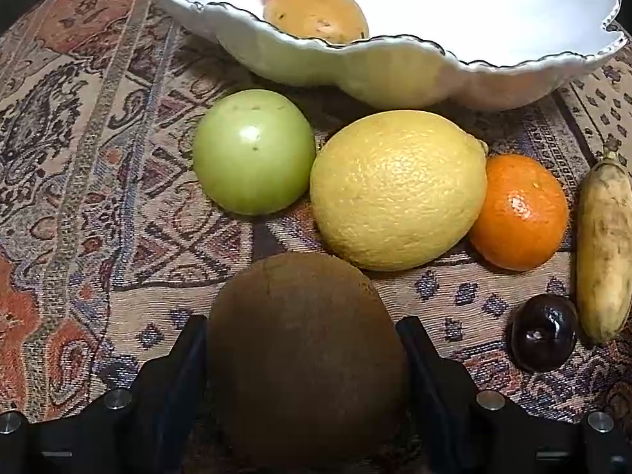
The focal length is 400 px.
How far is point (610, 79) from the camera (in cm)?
21.1
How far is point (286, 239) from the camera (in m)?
0.155
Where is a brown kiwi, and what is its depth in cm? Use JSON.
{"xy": [306, 353], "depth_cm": 8.6}
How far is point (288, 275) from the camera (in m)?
0.098
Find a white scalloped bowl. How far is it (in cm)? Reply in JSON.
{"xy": [512, 20], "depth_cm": 21.5}
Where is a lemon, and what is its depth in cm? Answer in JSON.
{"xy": [398, 182], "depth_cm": 11.4}
